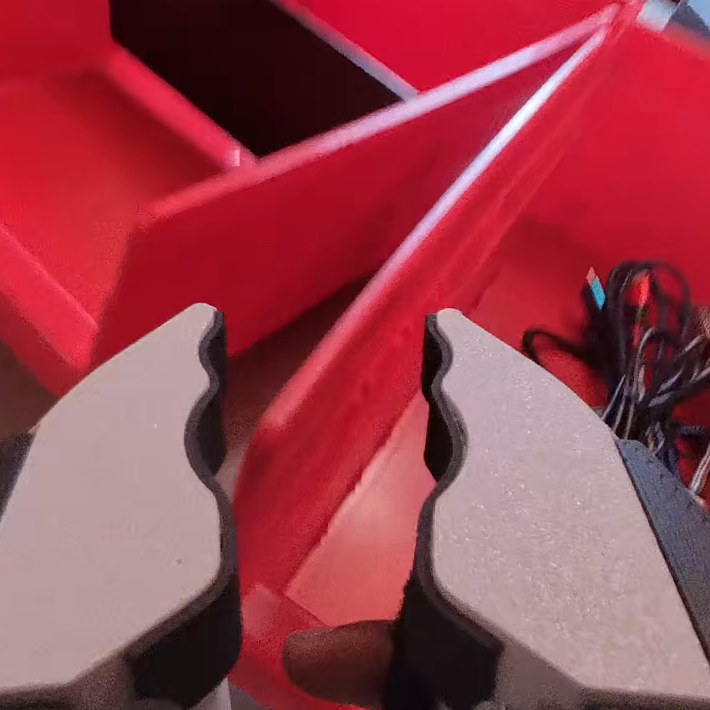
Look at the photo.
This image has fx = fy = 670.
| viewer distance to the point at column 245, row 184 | 155 mm. |
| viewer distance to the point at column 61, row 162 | 285 mm. |
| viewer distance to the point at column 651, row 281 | 295 mm. |
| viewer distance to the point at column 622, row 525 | 81 mm. |
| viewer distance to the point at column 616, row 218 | 335 mm. |
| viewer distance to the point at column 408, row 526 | 223 mm. |
